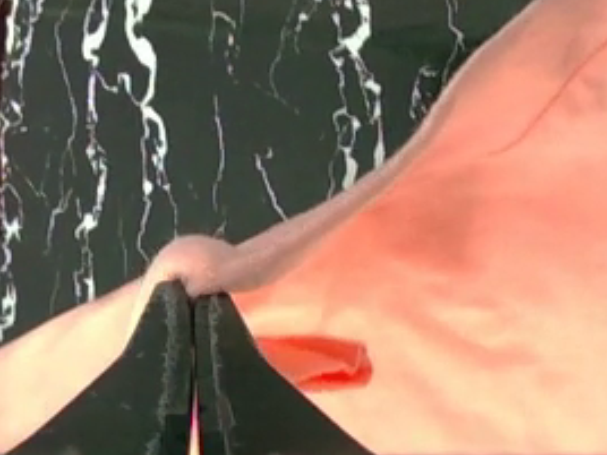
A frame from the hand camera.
Prompt: In the actual world, the pink t-shirt at pixel (605, 247) is how far from pixel (10, 80)? Measure in inches. Round it. Tell me briefly.
Response: About 15 in apart.

Prompt: In the actual world, pixel (218, 53) is how far from pixel (492, 69)? Measure in inches. Round it. Tell me briefly.
Response: About 7 in apart.

Prompt: In the actual world, pixel (71, 297) is how far from pixel (180, 82)? Measure in inches. Round it. Tell me briefly.
Response: About 6 in apart.

Prompt: Estimate depth: the pink t-shirt at pixel (605, 247). Measure in inches. Round it. Tell me briefly.
Response: The depth is 11 in.

Prompt: Is pixel (10, 80) nearer to the camera than pixel (424, 252), or the other way round? Tell me briefly.
Response: pixel (424, 252)

Prompt: distance camera pixel (218, 53)
Measure in inches. Round it. Tell me briefly.
Response: The camera is 16 in from pixel (218, 53).

